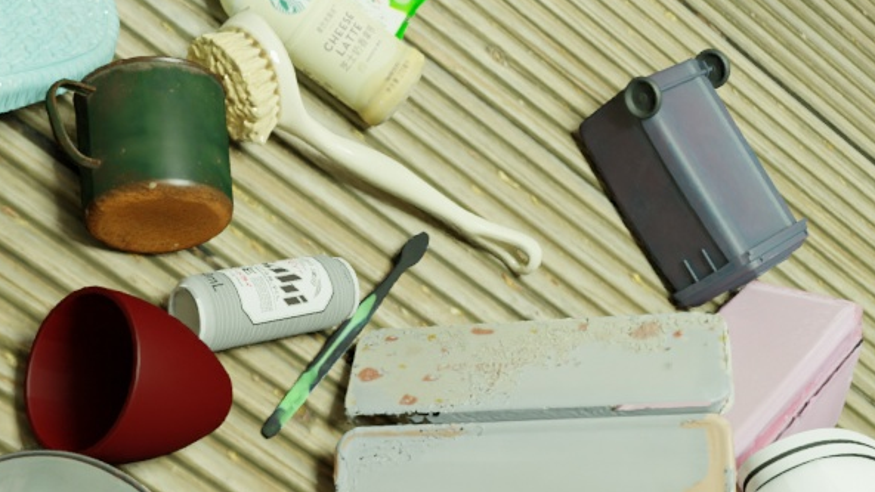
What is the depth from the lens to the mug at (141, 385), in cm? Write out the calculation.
Opposite edges: (23, 381), (231, 381)
Actual size across the view ~ 10.7 cm
Size in pixels = 231 - 23 = 208 px
Focal length ~ 1360 px
Depth = focal length * actual size / size in pixels = 1360 * 10.7 / 208 = 70.0 cm
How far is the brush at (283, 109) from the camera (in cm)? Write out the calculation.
Opposite edges: (218, 28), (522, 275)
Actual size across the view ~ 24.6 cm
Size in pixels = sqrt((522 - 218)**2 + (275 - 28)**2) = 392 px
Depth = focal length * actual size / size in pixels = 1360 * 24.6 / 392 = 85.3 cm
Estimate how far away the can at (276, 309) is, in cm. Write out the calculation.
Opposite edges: (168, 312), (356, 274)
Actual size across the view ~ 10.9 cm
Size in pixels = sqrt((356 - 168)**2 + (312 - 274)**2) = 192 px
Depth = focal length * actual size / size in pixels = 1360 * 10.9 / 192 = 77.2 cm
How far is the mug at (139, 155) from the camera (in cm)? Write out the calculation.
Opposite edges: (141, 56), (142, 254)
Actual size across the view ~ 10.7 cm
Size in pixels = sqrt((142 - 141)**2 + (254 - 56)**2) = 198 px
Depth = focal length * actual size / size in pixels = 1360 * 10.7 / 198 = 73.5 cm
